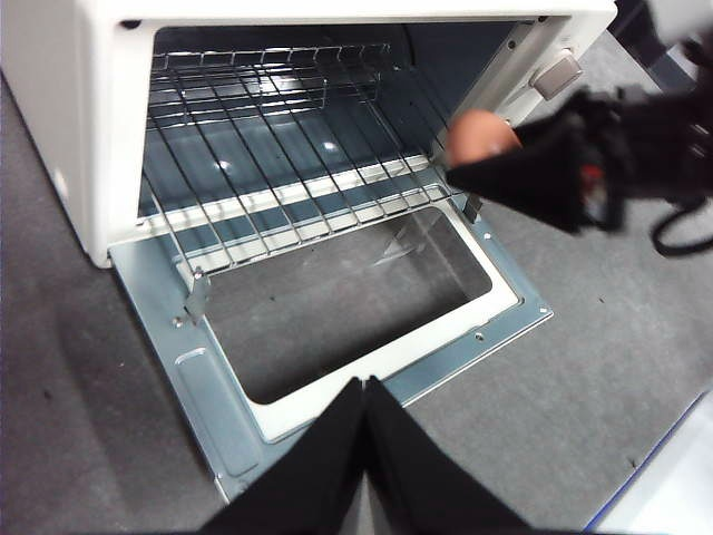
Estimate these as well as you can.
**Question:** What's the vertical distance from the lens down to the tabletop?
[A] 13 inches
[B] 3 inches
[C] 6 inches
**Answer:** [A]

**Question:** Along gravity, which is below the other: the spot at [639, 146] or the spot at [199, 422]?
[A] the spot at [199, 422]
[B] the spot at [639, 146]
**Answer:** [A]

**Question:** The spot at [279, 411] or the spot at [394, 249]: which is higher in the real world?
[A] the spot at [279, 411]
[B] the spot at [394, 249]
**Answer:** [A]

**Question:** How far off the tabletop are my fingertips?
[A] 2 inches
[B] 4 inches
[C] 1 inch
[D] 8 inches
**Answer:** [D]

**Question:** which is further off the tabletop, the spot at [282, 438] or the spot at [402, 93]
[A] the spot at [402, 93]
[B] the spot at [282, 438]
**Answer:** [A]

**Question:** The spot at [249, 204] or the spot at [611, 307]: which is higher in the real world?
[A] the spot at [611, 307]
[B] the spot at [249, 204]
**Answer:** [B]

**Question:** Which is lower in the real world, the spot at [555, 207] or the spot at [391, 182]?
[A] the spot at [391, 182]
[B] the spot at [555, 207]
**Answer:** [A]

